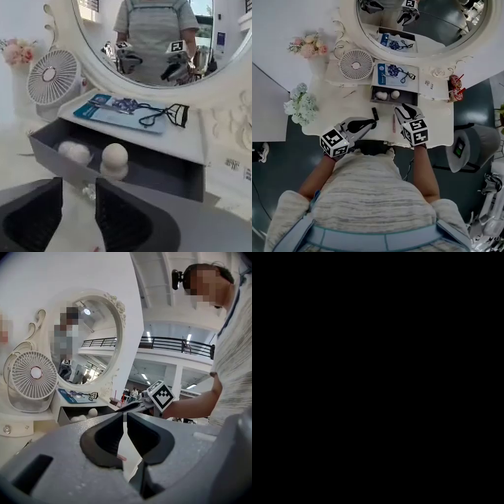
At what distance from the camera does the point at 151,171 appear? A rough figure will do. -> 24 cm
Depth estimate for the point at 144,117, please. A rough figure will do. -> 24 cm
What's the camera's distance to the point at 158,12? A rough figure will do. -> 68 cm
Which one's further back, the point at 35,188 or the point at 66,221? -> the point at 66,221
